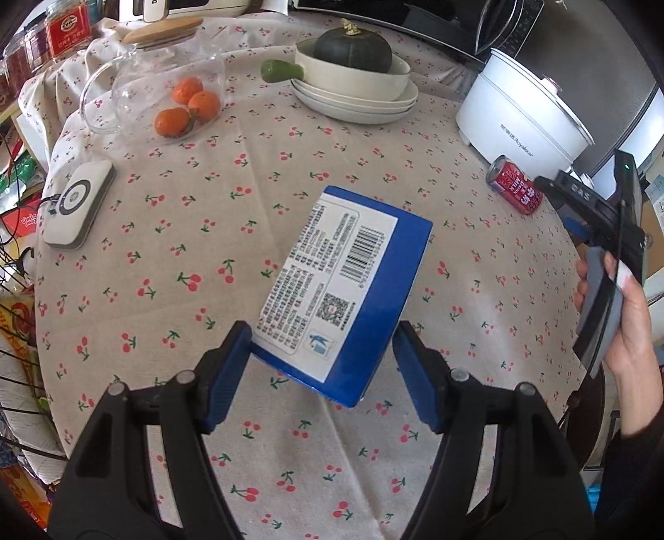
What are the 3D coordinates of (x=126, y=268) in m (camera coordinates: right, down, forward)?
(-0.147, 0.006, 0.152)

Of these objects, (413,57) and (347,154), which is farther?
(413,57)

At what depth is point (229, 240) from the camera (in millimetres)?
181

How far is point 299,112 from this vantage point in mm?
269

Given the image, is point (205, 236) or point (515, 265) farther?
point (515, 265)

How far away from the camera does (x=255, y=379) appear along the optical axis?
0.14m

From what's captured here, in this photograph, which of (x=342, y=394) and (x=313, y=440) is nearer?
(x=342, y=394)

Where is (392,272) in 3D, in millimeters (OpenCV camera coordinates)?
(29, 4, 99)

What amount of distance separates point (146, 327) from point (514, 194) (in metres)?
0.43

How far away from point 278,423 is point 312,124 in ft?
0.95

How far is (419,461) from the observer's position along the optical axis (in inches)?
5.29

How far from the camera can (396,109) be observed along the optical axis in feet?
0.83

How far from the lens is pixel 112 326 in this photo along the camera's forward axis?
5.19 inches

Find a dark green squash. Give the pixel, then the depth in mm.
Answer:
(353, 62), 225 mm

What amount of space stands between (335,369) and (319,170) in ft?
0.63

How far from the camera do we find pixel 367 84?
0.23 m

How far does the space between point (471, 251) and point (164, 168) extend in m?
0.31

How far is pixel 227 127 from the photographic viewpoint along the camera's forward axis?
0.24 meters

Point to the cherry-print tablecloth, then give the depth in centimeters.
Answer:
[206, 233], 18.0 centimeters
